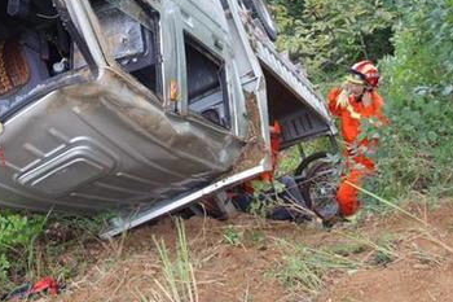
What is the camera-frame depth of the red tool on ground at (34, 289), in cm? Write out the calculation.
Opposite edges: (4, 295), (60, 288)
Actual size parallel to the image plane ≈ 31.4 cm
Size in the image = √((60 − 4)² + (295 − 288)²) = 56 px
Focal length ≈ 700 px
Distance = focal length × actual size ÷ size in the image = 700 × 31.4 ÷ 56 = 392.5 cm
